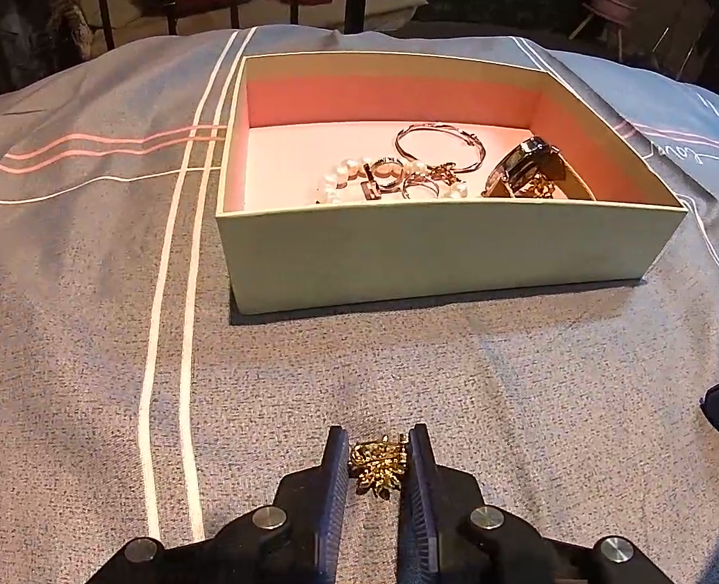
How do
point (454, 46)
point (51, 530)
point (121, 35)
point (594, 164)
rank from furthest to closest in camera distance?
1. point (121, 35)
2. point (454, 46)
3. point (594, 164)
4. point (51, 530)

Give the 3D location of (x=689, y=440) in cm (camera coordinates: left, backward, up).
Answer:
(-12.9, -12.3, -5.5)

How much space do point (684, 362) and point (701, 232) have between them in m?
0.127

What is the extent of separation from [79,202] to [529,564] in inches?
9.67

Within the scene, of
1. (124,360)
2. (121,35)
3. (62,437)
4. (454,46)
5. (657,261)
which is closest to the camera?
(62,437)

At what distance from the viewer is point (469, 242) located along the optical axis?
0.147 metres

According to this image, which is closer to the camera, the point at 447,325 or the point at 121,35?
the point at 447,325

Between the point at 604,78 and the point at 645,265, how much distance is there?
320 mm

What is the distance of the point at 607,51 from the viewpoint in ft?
7.380

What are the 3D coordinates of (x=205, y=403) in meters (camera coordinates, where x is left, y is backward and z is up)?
(0.050, -0.128, -0.035)

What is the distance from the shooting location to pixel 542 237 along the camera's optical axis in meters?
0.151

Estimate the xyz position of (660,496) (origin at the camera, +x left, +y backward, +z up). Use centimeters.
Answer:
(-10.6, -11.0, -7.0)

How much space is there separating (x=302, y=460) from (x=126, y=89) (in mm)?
279

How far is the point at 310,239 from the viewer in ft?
0.440

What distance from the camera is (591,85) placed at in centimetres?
34.7

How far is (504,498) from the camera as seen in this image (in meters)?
0.113

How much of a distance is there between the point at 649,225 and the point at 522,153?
2.66 inches

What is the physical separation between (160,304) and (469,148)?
197 millimetres

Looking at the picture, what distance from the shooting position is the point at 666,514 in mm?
105

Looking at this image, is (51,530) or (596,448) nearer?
(51,530)

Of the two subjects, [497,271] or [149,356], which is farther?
[497,271]

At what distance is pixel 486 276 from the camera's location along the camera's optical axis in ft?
0.536

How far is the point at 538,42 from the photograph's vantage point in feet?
6.697
